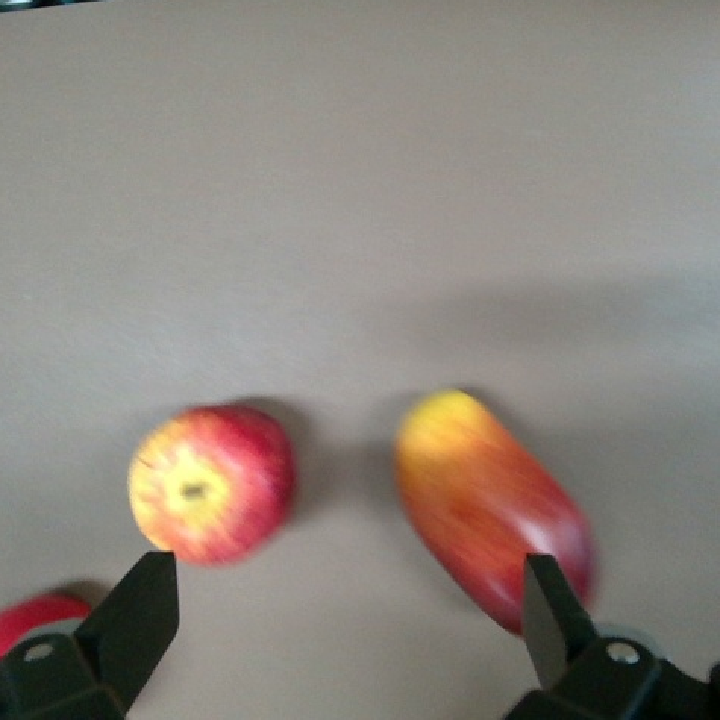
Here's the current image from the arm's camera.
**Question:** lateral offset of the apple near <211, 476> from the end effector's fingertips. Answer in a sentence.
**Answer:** Measured sideways from the fingers, the position of the apple near <211, 476> is 2.4 inches to the left.

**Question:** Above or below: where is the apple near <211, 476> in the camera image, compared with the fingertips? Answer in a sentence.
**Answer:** The apple near <211, 476> appears above the fingertips in the camera image.

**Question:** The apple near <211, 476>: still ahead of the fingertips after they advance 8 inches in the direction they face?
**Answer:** no

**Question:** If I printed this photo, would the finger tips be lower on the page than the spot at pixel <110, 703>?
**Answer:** No.

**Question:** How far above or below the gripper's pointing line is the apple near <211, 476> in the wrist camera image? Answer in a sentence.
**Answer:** In the tool frame, the apple near <211, 476>'s up/down displacement from the approach line is 0.3 inches up.

